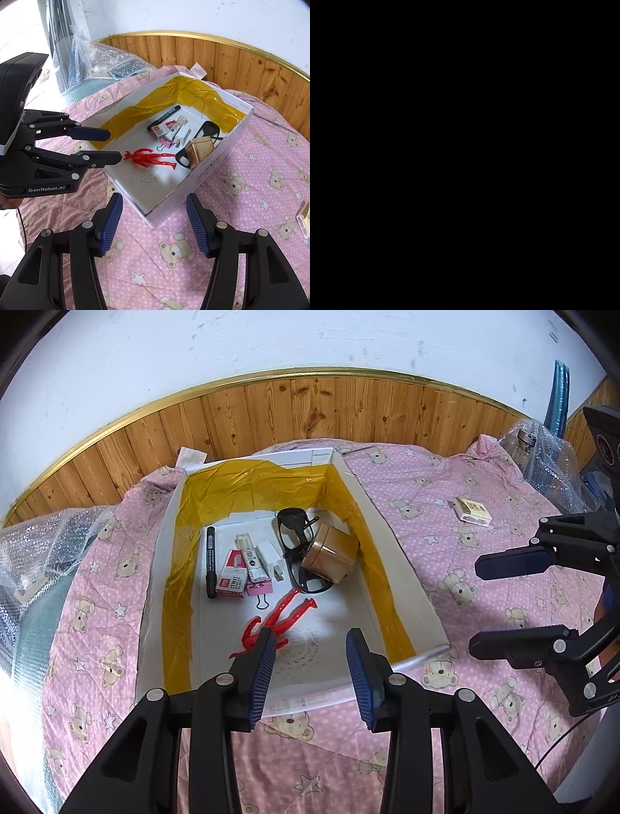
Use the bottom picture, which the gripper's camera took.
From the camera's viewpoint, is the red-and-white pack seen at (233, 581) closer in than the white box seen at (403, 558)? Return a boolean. false
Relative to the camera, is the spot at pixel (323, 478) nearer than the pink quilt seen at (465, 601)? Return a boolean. false
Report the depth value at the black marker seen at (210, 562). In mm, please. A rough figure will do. about 319 millimetres
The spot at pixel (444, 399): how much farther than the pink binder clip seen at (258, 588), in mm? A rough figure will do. about 121 millimetres
